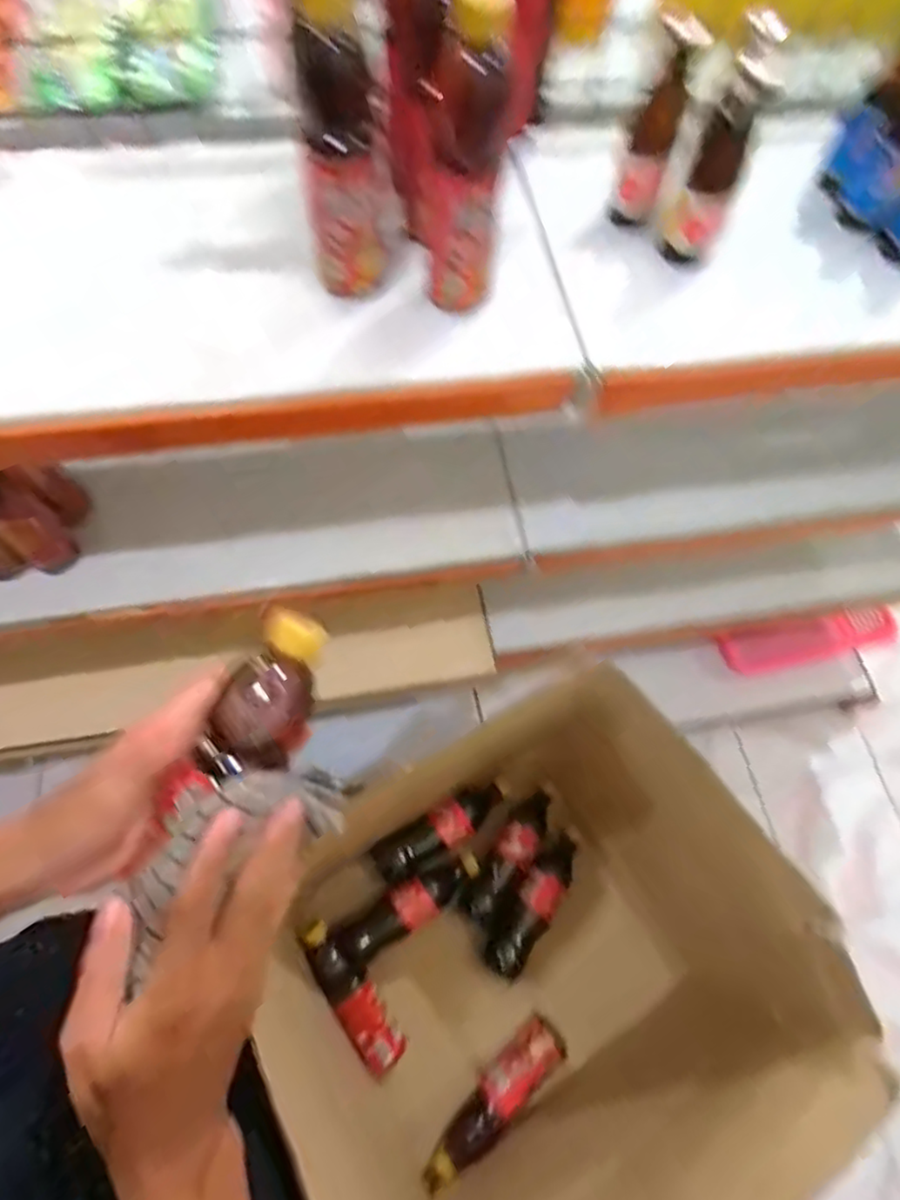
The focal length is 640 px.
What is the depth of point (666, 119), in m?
0.493
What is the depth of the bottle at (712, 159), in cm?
50.4
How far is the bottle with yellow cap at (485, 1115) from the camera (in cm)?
77.7
